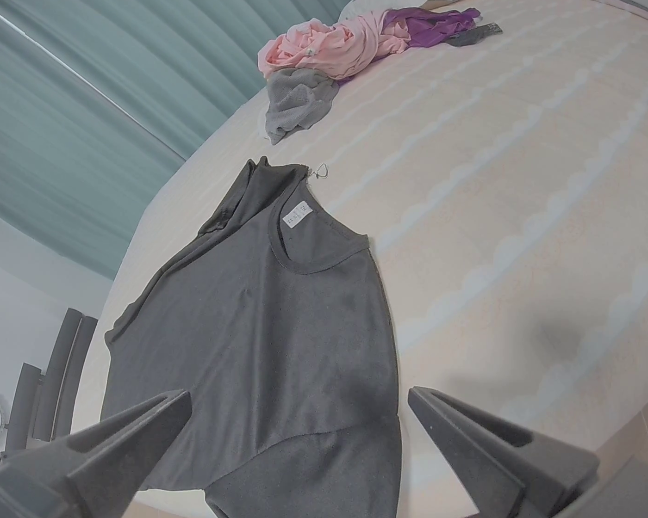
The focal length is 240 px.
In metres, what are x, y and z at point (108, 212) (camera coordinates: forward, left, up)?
(1.508, 1.780, 0.424)

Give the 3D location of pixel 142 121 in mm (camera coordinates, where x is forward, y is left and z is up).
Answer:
(1167, 1137, 918)

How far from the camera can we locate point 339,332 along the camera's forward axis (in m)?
0.171

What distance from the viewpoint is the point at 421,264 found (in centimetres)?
17.0

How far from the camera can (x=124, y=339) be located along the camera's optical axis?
0.401 metres

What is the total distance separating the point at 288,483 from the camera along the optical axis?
0.380 feet

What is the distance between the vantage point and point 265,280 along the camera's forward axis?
0.235 m

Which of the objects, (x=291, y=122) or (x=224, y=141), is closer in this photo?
(x=291, y=122)

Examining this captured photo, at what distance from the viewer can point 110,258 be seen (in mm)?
1812

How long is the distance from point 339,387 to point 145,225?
121.3cm

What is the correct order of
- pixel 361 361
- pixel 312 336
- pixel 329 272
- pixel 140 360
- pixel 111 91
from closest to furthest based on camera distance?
pixel 361 361 < pixel 312 336 < pixel 329 272 < pixel 140 360 < pixel 111 91

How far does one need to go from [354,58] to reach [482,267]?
0.461 metres

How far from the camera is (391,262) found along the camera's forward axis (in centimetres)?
18.4

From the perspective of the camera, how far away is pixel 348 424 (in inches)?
5.01

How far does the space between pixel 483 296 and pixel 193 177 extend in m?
0.910

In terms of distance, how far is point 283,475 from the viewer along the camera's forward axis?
0.120m

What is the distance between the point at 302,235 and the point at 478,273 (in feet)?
0.539

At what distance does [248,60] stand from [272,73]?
1163 millimetres

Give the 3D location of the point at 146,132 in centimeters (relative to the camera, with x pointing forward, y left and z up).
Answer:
(122.2, 114.4, 86.6)

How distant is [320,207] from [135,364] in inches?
16.12

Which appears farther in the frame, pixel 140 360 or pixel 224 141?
pixel 224 141

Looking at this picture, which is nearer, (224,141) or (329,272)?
(329,272)

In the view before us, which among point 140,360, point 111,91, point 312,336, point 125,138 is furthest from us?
point 125,138
